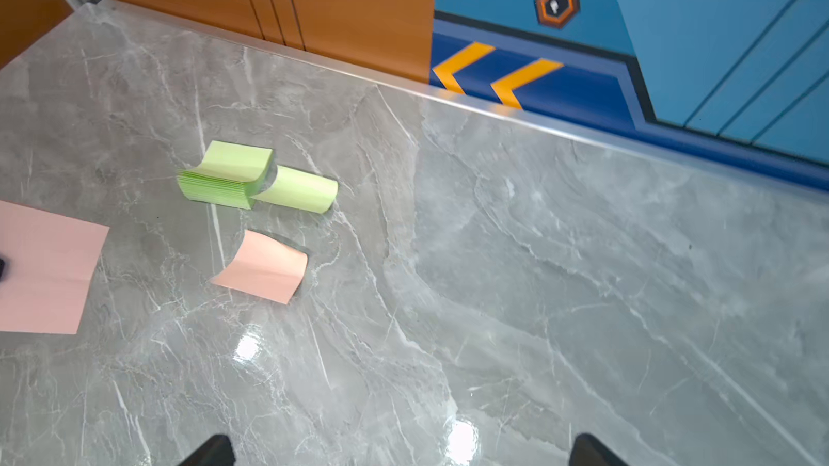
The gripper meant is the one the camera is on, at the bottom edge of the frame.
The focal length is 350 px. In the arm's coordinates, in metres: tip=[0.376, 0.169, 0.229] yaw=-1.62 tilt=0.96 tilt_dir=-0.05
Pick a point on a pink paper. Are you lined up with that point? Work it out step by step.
Pink paper: at (46, 245)
Going straight down, the gripper lands at: (404, 457)
Offset right in the picture: about -0.242 m
Offset up in the picture: about 0.113 m
Picture right, in the arm's axes = (cos(yaw), sin(yaw)) = (cos(-1.62), sin(-1.62)) = (-0.049, -0.999)
Picture up, in the arm's axes = (-sin(yaw), cos(yaw)) = (0.999, -0.049)
Move = offset right * picture right + offset up * picture up = -0.242 * (-0.049, -0.999) + 0.113 * (0.999, -0.049) = (0.125, 0.236) m
Target = tip + move = (0.376, 0.169) + (0.125, 0.236) = (0.501, 0.405) m
Length of the move = sqrt(0.125^2 + 0.236^2) = 0.267 m
Lined up (within 0.02 m)? 0.267 >= 0.02, so no
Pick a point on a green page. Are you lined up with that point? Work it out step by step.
Green page: at (301, 190)
Going straight down, the gripper lands at: (404, 457)
Offset right in the picture: about -0.117 m
Offset up in the picture: about 0.243 m
Picture right, in the arm's axes = (cos(yaw), sin(yaw)) = (cos(-1.62), sin(-1.62)) = (-0.049, -0.999)
Picture up, in the arm's axes = (-sin(yaw), cos(yaw)) = (0.999, -0.049)
Move = offset right * picture right + offset up * picture up = -0.117 * (-0.049, -0.999) + 0.243 * (0.999, -0.049) = (0.248, 0.105) m
Target = tip + move = (0.376, 0.169) + (0.248, 0.105) = (0.624, 0.274) m
Length of the move = sqrt(0.248^2 + 0.105^2) = 0.269 m
Lined up (within 0.02 m)? 0.269 >= 0.02, so no
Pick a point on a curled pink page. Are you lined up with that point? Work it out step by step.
Curled pink page: at (266, 269)
Going straight down, the gripper lands at: (404, 457)
Offset right in the picture: about -0.143 m
Offset up in the picture: about 0.156 m
Picture right, in the arm's axes = (cos(yaw), sin(yaw)) = (cos(-1.62), sin(-1.62)) = (-0.049, -0.999)
Picture up, in the arm's axes = (-sin(yaw), cos(yaw)) = (0.999, -0.049)
Move = offset right * picture right + offset up * picture up = -0.143 * (-0.049, -0.999) + 0.156 * (0.999, -0.049) = (0.163, 0.135) m
Target = tip + move = (0.376, 0.169) + (0.163, 0.135) = (0.539, 0.304) m
Length of the move = sqrt(0.163^2 + 0.135^2) = 0.212 m
Lined up (within 0.02 m)? 0.212 >= 0.02, so no
